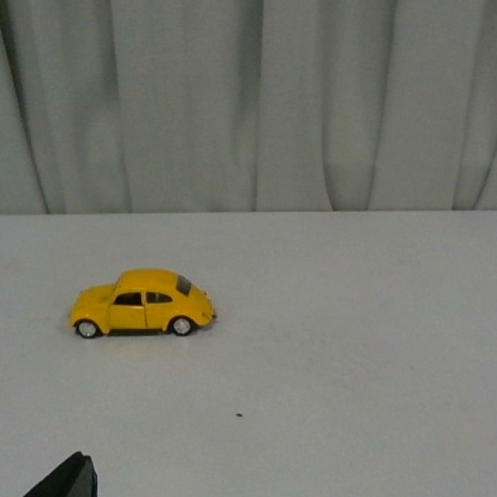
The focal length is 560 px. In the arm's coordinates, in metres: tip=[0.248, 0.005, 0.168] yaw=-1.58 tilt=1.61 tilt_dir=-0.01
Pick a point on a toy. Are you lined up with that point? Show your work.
Toy: at (148, 298)
Where the gripper would land, going straight down: below the image
Gap right in the image ≈ -0.094 m
Gap up in the image ≈ 0.340 m
Image right, in the arm's axes = (cos(yaw), sin(yaw)) = (cos(-1.58), sin(-1.58)) = (-0.009, -1.000)
Image up, in the arm's axes = (-sin(yaw), cos(yaw)) = (1.000, -0.009)
Move = gap right × image right + gap up × image up = -0.094 × (-0.009, -1.000) + 0.340 × (1.000, -0.009) = (0.341, 0.091) m
Target = tip + move = (0.248, 0.005) + (0.341, 0.091) = (0.589, 0.096) m
Length of the move = √(0.341² + 0.091²) = 0.353 m
Lined up (within 0.02 m)? 0.353 ≥ 0.02, so no
